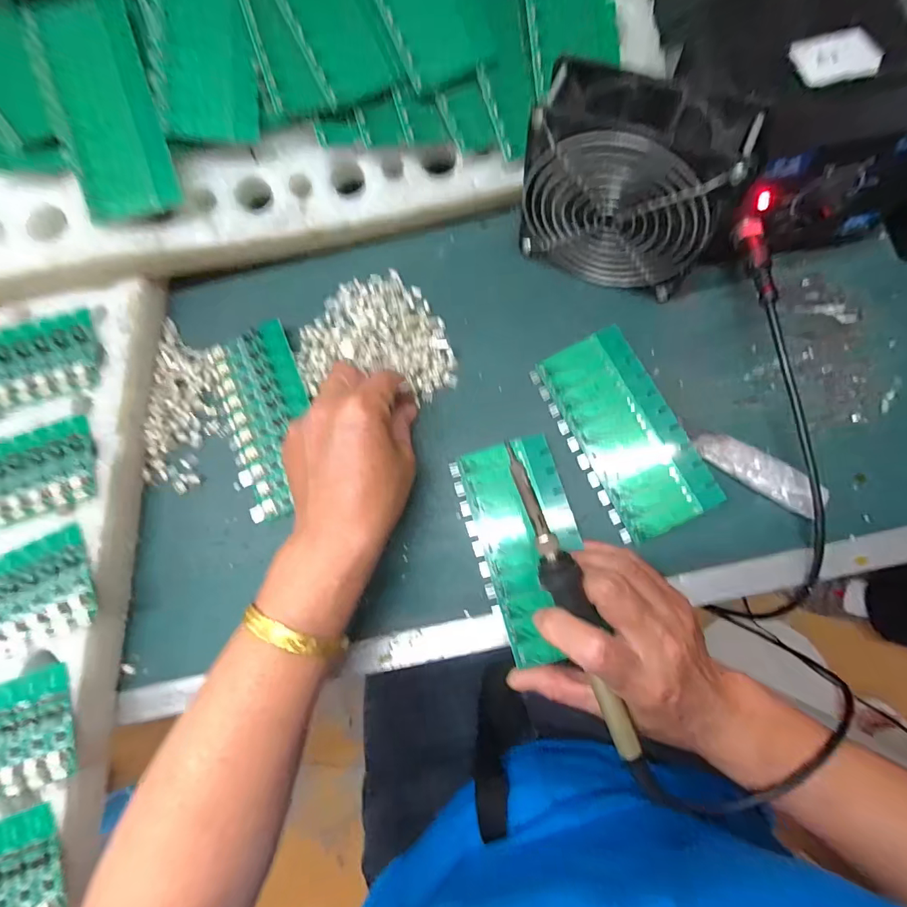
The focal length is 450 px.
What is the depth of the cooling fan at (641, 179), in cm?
28.5
